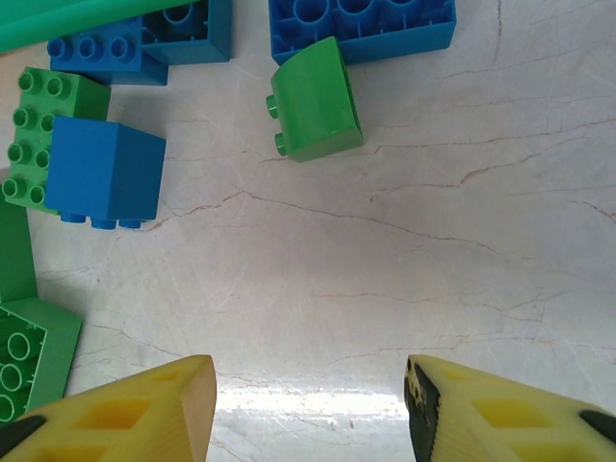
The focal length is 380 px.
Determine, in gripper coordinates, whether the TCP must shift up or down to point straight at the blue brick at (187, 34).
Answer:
up
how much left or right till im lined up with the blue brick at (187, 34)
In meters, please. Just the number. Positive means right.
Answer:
-0.050
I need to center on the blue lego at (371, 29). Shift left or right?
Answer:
right
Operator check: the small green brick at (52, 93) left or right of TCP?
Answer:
left
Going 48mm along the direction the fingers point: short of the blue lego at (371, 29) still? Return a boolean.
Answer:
True
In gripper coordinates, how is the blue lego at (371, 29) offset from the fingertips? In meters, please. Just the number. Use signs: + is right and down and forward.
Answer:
(0.023, -0.078, 0.089)
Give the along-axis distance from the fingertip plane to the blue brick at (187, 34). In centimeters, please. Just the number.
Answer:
10.7
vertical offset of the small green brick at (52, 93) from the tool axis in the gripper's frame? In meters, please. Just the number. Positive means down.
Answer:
-0.054
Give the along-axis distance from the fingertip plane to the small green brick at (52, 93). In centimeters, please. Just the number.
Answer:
10.7
